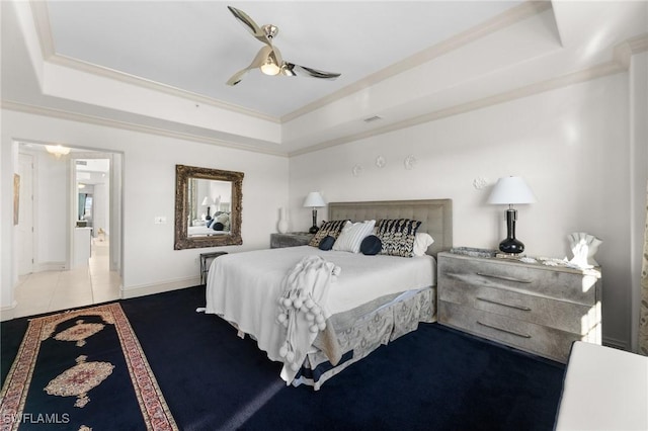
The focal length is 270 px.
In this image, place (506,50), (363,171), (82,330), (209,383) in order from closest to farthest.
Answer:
(209,383) < (506,50) < (82,330) < (363,171)

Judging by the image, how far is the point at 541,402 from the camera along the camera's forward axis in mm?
1801

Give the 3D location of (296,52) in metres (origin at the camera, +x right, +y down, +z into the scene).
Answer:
(-0.28, -1.67, 2.79)

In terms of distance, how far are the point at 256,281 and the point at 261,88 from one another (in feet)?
8.41

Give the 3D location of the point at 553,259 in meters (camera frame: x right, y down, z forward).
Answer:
(2.11, 0.41, 2.52)

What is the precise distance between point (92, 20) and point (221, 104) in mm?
1796

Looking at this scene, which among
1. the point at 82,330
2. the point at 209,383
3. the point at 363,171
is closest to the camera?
the point at 209,383

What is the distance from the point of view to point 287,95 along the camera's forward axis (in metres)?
3.80

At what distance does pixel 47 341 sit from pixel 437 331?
148 inches

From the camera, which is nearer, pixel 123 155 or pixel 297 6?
pixel 297 6

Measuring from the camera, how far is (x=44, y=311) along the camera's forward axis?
3.32 meters

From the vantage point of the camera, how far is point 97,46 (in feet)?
8.75

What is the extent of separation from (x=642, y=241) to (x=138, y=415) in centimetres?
368

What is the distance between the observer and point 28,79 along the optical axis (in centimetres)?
259

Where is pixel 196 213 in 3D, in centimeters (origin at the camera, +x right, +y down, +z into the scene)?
(-212, -3, 456)

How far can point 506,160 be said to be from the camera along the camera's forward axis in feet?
9.67

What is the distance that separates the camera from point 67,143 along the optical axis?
3.43 meters

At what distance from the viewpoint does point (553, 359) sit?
225 cm

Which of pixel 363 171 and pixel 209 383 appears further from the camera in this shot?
pixel 363 171

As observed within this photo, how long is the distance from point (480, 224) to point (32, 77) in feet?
15.6

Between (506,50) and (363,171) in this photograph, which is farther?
(363,171)

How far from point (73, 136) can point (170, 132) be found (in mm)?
1119

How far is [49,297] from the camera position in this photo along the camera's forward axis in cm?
380
